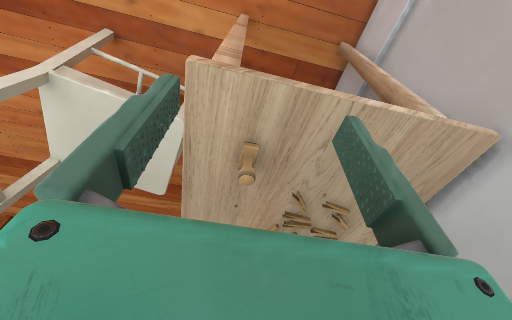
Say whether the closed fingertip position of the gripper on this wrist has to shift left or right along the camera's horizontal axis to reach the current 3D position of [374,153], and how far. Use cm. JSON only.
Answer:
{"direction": "right", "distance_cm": 5.6}

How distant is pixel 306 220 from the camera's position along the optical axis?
54.4 centimetres

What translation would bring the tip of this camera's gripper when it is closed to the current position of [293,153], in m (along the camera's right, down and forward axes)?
(0.067, 0.018, 0.278)

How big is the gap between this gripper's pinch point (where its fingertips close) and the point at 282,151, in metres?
0.280

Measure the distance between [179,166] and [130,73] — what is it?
624 mm

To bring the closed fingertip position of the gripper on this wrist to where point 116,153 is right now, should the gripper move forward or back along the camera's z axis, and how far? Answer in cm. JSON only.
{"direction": "back", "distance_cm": 6.6}

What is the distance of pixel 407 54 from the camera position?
69.0 centimetres

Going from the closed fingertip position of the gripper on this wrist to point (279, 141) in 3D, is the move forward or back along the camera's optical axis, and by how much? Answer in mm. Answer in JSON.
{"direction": "forward", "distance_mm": 261}

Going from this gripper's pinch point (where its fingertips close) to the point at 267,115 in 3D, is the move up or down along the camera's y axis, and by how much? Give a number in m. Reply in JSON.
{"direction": "up", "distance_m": 0.044}

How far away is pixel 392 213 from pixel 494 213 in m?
0.487

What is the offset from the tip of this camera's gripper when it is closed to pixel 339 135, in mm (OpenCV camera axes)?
(51, 15, 4)

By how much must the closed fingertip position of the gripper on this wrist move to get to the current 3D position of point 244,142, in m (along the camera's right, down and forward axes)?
(-0.025, -0.001, 0.255)

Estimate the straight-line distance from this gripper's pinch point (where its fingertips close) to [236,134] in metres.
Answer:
0.256

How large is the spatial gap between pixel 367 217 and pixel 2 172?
2342mm

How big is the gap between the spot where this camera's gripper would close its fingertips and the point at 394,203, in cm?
8.8

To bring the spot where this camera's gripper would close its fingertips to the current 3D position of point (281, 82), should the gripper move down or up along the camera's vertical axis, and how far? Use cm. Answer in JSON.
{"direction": "up", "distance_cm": 8.6}

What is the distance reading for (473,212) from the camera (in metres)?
0.432

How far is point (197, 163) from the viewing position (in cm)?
44.3

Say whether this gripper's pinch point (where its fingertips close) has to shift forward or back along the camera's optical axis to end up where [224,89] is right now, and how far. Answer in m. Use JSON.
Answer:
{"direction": "forward", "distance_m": 0.199}

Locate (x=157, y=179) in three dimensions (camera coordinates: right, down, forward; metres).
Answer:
(-0.408, 0.081, 0.915)
